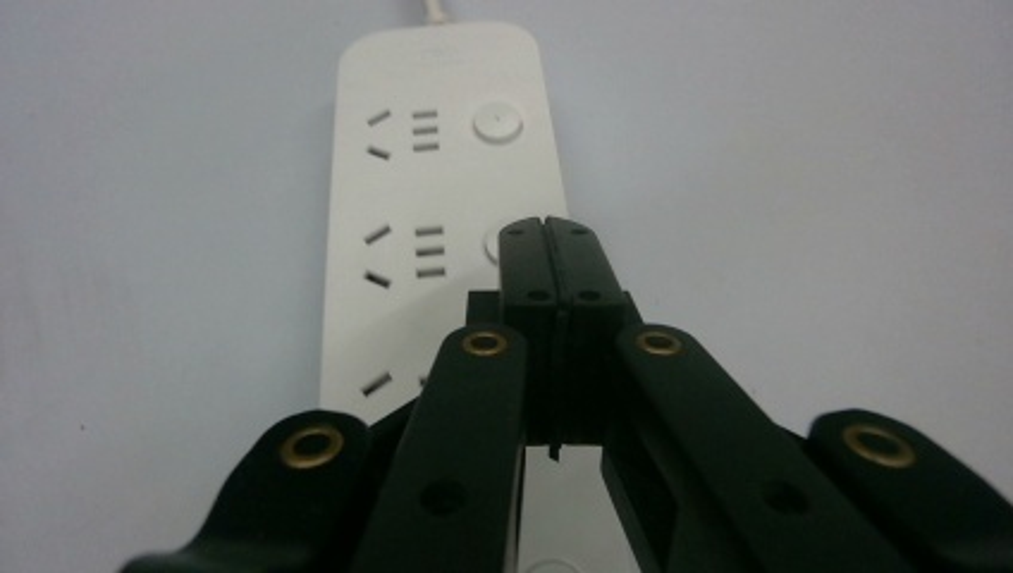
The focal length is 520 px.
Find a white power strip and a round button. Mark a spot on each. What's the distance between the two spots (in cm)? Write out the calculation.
White power strip: pixel (445, 139), depth ≈ 16.2 cm
Round button: pixel (498, 118), depth ≈ 16.3 cm
Offset across the image ≈ 1.8 cm
Depth offset = 16.3 - 16.2 = 0.1 cm
Total distance = √(offset across the image² + depth offset²) = √(1.8² + 0.1²) = 1.8 cm
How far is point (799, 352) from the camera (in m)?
0.16
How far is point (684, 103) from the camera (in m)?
0.20
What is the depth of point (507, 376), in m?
0.07
